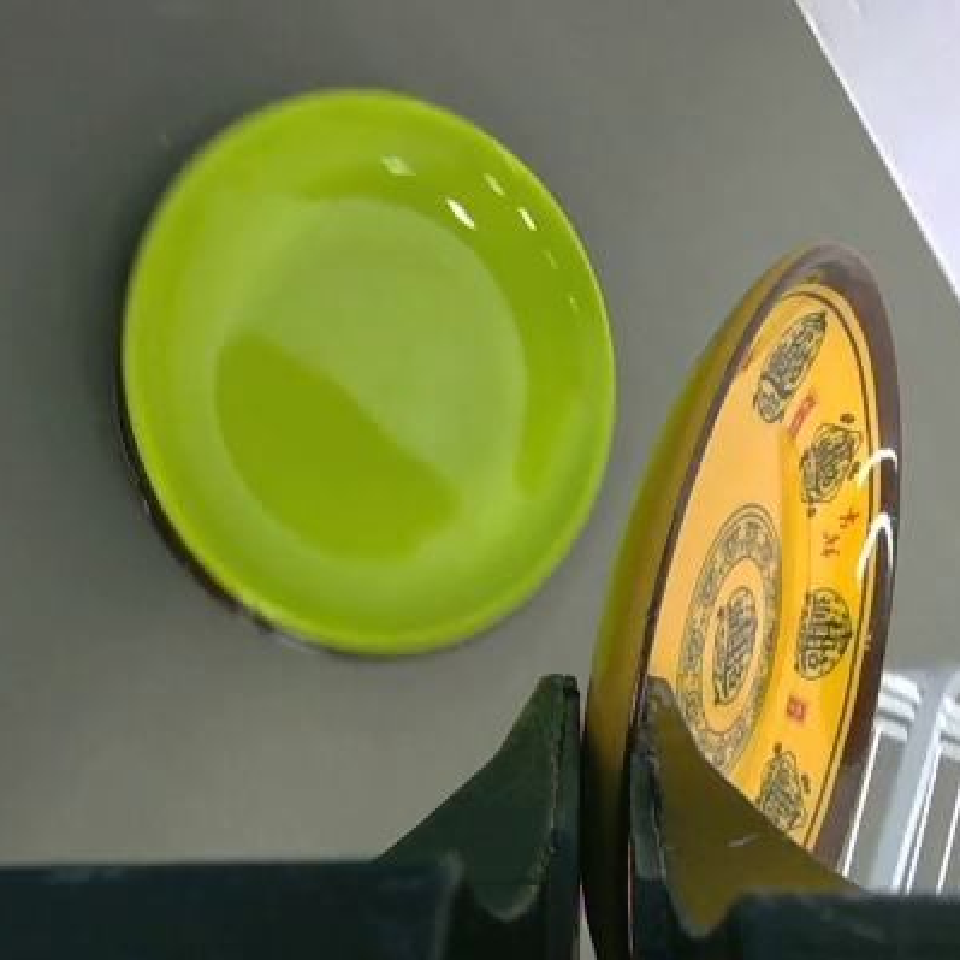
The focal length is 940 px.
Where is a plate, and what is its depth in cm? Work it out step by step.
Position in the image: (366, 410)
Edge pixels: (366, 92), (366, 650)
Span in pixels = 650 - 92 = 558 px
Actual span ≈ 15.0 cm
Distance = focal length · actual span / span in pixels = 940 · 15.0 / 558 = 25.3 cm
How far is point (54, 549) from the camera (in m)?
0.238
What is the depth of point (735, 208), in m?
0.388
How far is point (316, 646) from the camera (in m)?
0.287
